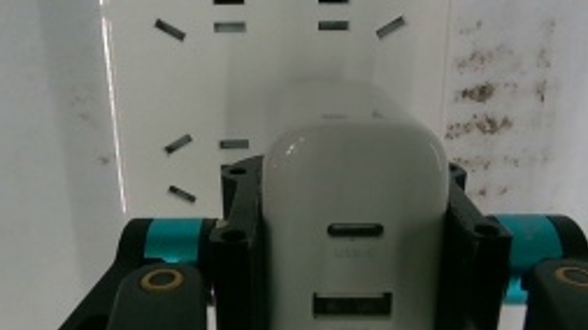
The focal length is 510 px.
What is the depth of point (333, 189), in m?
0.08
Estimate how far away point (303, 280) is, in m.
0.09
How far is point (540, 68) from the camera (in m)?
0.16
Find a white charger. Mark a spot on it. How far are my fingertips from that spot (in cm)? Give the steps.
Where the fingertips would meet: at (325, 196), depth ≈ 11.2 cm
White charger: at (356, 175), depth ≈ 8.1 cm
Forward = object depth - fingertip depth = 8.1 - 11.2 = -3.1 cm
Right of the fingertips ≈ 0.3 cm
Down from the fingertips ≈ -0.5 cm
Straight-line distance = √(forward² + right² + down²) = √((-3.1)² + 0.3² + (-0.5)²) = 3.2 cm
